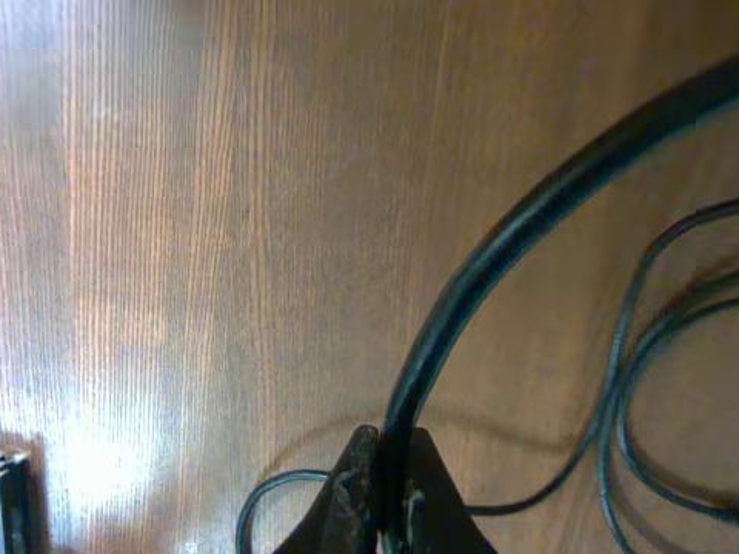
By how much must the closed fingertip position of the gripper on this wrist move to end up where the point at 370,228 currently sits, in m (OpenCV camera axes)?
(-0.005, -0.060, 0.173)

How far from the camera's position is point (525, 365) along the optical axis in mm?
279

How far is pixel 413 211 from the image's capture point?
0.867 ft

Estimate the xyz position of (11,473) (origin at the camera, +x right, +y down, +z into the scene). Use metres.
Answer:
(-0.210, 0.116, 0.305)

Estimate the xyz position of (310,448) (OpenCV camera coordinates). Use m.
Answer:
(-0.035, 0.102, 0.298)

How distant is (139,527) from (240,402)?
109 mm

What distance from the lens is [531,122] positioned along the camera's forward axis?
250 millimetres

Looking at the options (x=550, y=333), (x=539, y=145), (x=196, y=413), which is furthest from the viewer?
(x=196, y=413)

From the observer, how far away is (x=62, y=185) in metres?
0.274

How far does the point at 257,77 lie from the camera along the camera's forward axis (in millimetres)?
255

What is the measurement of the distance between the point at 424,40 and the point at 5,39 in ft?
0.684

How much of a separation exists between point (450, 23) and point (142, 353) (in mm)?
243

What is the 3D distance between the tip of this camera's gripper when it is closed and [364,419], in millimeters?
204

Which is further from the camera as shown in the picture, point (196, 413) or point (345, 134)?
point (196, 413)

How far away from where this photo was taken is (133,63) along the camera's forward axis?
25.7 centimetres

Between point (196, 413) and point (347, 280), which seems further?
point (196, 413)

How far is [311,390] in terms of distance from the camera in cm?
29.0

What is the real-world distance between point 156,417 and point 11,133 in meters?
0.171

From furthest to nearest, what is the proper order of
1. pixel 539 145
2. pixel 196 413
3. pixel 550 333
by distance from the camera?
pixel 196 413 → pixel 550 333 → pixel 539 145

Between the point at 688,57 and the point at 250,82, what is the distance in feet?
0.724

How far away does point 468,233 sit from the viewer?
26.5 centimetres

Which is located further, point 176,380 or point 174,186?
point 176,380

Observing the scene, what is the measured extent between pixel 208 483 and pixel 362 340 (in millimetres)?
132

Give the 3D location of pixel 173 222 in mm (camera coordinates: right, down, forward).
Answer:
(-104, -29, 274)

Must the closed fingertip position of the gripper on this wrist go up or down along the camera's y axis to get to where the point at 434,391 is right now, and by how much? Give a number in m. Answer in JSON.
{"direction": "down", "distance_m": 0.032}

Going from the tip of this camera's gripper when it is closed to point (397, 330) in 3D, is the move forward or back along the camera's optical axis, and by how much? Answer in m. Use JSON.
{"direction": "forward", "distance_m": 0.184}

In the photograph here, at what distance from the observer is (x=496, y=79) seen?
24.7 centimetres
